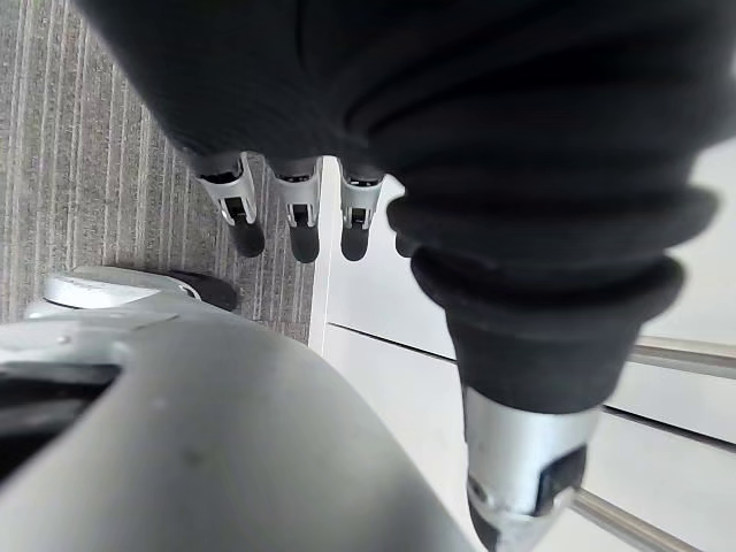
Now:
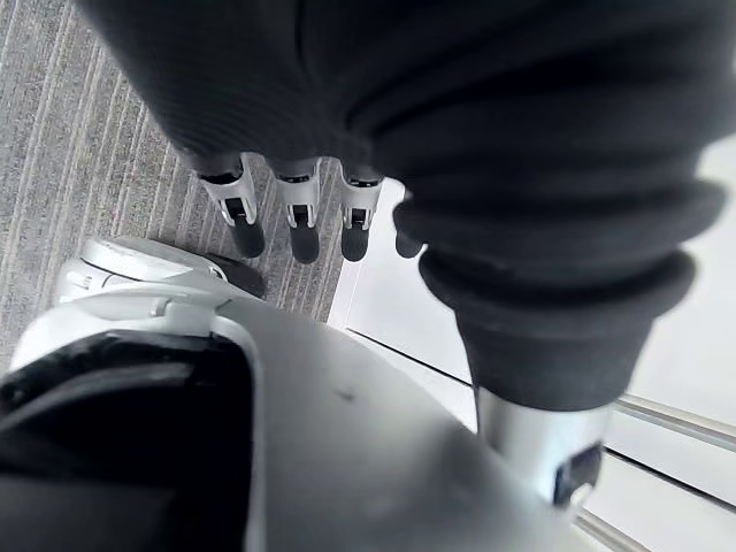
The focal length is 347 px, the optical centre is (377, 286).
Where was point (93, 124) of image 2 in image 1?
[27, 159]
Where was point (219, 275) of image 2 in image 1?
[189, 292]
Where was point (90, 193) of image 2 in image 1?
[37, 230]
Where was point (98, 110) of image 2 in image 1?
[30, 144]
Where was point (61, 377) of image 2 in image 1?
out of view
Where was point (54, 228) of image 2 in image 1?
[8, 272]
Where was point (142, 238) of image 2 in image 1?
[99, 266]
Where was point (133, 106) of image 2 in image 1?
[65, 132]
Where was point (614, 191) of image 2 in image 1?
on the gripper
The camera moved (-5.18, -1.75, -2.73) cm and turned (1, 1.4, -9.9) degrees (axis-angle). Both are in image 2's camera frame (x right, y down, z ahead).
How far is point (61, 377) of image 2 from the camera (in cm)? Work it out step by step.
In image 1: out of view, so can't triangulate
Estimated depth ≈ 7.6 cm
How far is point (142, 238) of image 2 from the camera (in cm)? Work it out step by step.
In image 1: (99, 266)
Lens distortion: small
Without the rotation = (99, 266) rotated by (-1, -1.4, 9.9) degrees = (93, 223)
Parallax in x = 93 − 142 = -49 px
Pixels from centre = 93 − 377 = -284 px
Depth = (focal length × move right − pixels from centre × move ahead) ÷ parallax = (347 × (-5.18) − (-284) × (-2.73)) ÷ (-49) = (-1797.46 − 775.32) ÷ (-49) = -2572.78 ÷ (-49) = 52.5 cm
